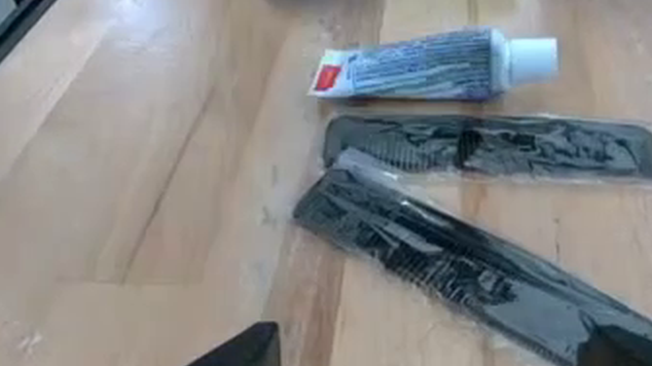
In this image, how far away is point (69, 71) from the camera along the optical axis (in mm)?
309

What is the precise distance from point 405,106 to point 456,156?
1.45 inches

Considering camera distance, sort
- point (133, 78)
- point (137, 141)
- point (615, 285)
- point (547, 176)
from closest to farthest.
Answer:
point (615, 285), point (547, 176), point (137, 141), point (133, 78)

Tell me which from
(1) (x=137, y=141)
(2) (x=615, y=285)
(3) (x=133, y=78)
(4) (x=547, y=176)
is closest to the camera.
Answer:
(2) (x=615, y=285)

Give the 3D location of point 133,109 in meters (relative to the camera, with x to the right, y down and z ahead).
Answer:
(-0.082, -0.031, 0.282)

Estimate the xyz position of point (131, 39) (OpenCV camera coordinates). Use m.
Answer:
(-0.095, -0.070, 0.326)

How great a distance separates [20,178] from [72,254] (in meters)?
0.052

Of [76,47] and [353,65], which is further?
[76,47]

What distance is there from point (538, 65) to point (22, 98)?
0.732 ft

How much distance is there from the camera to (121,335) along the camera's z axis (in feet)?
0.633

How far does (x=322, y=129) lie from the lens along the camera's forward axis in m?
0.259

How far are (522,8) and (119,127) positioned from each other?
0.648 ft

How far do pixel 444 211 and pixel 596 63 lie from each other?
0.375 feet

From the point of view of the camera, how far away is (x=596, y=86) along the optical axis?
0.867ft

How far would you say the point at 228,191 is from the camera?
23.7 centimetres

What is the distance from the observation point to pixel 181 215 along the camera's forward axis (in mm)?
230

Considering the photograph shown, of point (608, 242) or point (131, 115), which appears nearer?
point (608, 242)

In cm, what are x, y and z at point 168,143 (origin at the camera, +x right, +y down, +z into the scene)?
(-6.3, -1.5, 26.2)

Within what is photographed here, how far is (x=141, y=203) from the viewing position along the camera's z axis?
0.776ft

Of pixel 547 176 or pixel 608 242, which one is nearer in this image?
pixel 608 242

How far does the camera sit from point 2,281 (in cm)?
21.5

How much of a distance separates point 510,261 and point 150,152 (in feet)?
0.480

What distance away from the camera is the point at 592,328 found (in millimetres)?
177
